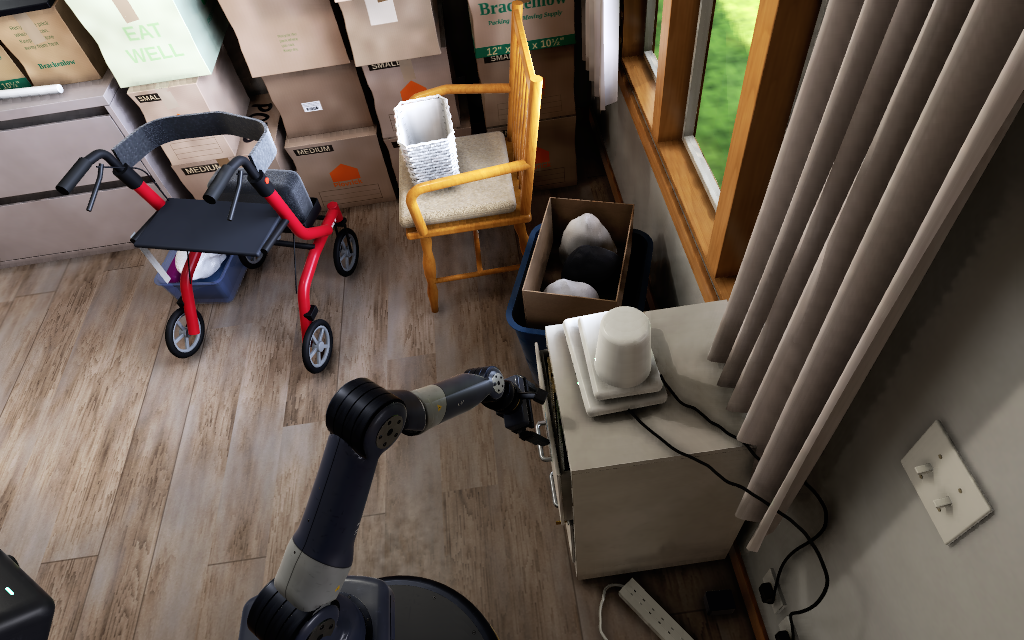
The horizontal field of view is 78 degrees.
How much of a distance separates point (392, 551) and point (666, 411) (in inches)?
41.05

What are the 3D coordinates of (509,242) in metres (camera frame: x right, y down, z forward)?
(-0.010, -0.326, 2.671)

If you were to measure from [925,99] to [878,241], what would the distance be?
15.1 centimetres

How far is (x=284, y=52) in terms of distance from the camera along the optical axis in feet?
7.720

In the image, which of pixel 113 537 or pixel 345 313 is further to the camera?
pixel 345 313

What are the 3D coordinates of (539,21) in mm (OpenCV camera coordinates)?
(96, -1045, 2226)

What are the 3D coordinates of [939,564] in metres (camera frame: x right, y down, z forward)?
(0.573, 0.328, 0.852)

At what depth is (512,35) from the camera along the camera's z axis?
6.889 feet

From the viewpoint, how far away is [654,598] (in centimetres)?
176.0

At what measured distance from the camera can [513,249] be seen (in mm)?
2643

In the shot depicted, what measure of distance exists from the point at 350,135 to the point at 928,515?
7.860ft

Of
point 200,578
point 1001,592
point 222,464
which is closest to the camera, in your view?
point 1001,592

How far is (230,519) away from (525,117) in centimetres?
158.0

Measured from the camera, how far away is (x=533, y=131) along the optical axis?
187.2 centimetres

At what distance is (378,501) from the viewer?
6.610 feet

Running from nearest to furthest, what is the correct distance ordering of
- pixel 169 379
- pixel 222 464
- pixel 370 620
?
pixel 370 620 → pixel 222 464 → pixel 169 379

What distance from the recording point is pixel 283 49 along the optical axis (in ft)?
7.691

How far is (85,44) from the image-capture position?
230.9 centimetres

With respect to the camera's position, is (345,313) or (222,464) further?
(345,313)

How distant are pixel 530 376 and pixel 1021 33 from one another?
1859mm

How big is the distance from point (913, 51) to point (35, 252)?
334.7 centimetres

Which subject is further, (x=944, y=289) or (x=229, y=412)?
(x=229, y=412)

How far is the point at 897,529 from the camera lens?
94.2cm
